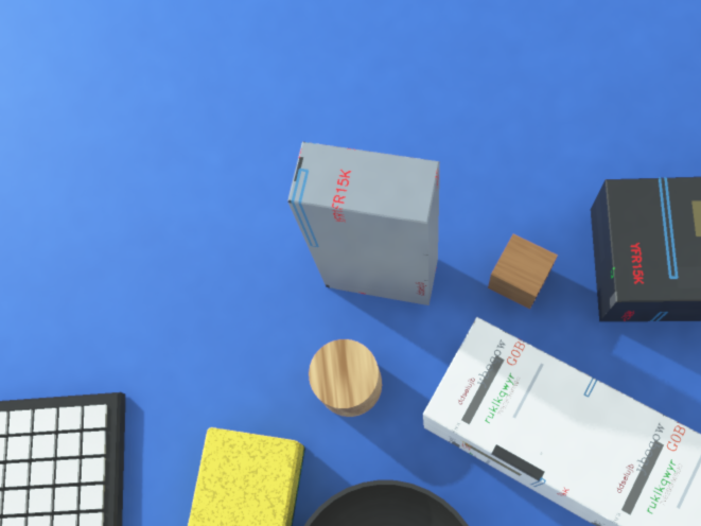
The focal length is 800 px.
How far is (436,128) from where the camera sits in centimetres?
64.5

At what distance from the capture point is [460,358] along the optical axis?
0.511 metres

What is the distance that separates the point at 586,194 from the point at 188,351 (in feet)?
1.071

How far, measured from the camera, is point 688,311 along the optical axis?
1.810 ft

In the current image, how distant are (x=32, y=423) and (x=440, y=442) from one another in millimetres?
300

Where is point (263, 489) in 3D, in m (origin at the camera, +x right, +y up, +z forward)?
(-0.059, -0.153, 0.541)

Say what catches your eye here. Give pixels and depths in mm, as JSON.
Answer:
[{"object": "block", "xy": [522, 270], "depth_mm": 567}, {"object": "cylinder", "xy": [346, 378], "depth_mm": 545}, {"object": "sponge", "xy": [242, 512], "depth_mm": 538}, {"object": "box", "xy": [369, 220], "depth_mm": 451}]

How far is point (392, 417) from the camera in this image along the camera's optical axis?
1.896ft

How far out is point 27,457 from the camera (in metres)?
0.577

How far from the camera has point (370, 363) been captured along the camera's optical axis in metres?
0.547

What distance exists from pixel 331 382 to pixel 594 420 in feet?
0.562

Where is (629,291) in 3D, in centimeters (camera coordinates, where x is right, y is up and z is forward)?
(18.4, -1.9, 53.2)

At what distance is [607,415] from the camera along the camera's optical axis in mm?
492

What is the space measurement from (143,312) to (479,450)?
0.915 ft

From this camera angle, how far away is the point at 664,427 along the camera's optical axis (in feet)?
1.596
